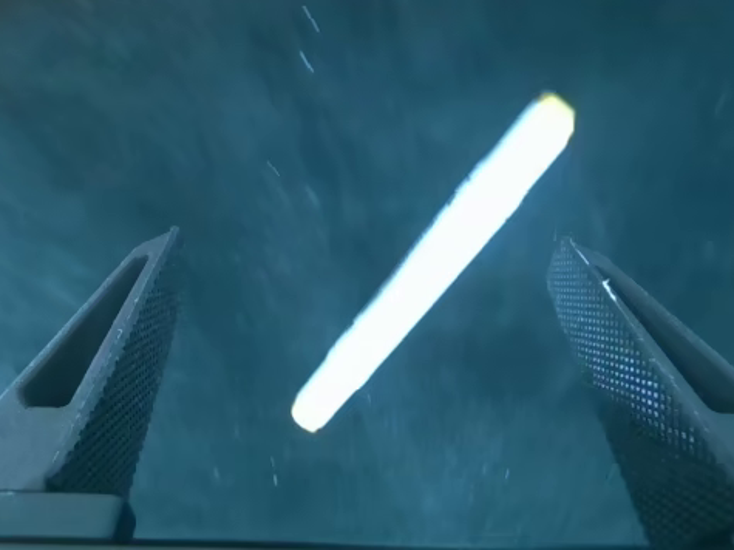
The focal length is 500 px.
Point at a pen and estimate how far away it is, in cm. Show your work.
Location: (434, 258)
Edges: (301, 425), (565, 102)
Apparent size = sqrt((565 - 301)^2 + (425 - 102)^2) = 417 px
Real size: about 15.5 cm
Distance from the camera = focal length * real size / apparent size = 500 * 15.5 / 417 = 18.6 cm
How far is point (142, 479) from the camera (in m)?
0.237
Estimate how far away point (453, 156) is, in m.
0.178
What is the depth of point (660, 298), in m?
0.192
